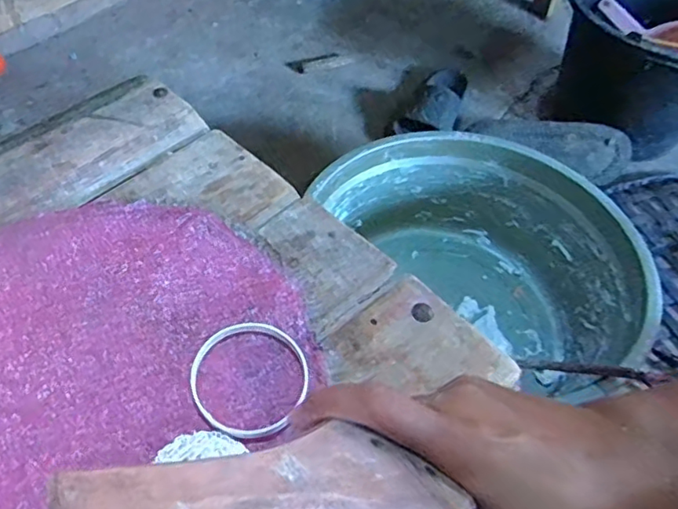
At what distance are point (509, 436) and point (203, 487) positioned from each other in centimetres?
13.2

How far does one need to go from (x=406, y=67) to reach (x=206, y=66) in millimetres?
419

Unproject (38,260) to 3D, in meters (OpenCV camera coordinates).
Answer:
(-0.267, 0.006, 0.486)

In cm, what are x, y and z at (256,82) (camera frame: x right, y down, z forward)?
(-17.4, -35.4, 116.6)

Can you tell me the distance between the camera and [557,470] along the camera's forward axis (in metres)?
0.256

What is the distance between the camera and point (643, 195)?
1075 mm

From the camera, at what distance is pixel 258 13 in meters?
1.329

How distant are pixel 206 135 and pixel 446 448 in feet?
1.489

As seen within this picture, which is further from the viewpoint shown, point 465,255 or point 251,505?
point 465,255

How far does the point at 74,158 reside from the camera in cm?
56.4

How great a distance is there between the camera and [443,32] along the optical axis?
1.280 meters

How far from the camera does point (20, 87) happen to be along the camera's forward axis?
1103mm

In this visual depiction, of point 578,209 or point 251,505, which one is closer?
point 251,505

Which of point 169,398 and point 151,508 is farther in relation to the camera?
point 169,398

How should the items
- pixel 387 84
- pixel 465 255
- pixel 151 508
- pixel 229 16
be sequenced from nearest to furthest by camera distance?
pixel 151 508
pixel 465 255
pixel 387 84
pixel 229 16

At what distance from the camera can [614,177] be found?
107.4 centimetres

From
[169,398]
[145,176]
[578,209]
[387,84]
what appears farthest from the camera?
[387,84]

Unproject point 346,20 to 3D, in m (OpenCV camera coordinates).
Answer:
(0.013, -0.549, 1.343)

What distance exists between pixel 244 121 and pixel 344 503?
0.973 meters

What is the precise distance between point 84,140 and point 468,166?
558 millimetres

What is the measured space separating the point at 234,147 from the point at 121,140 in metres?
0.121

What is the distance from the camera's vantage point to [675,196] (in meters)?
1.081

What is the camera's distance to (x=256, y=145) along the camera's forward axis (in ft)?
3.507
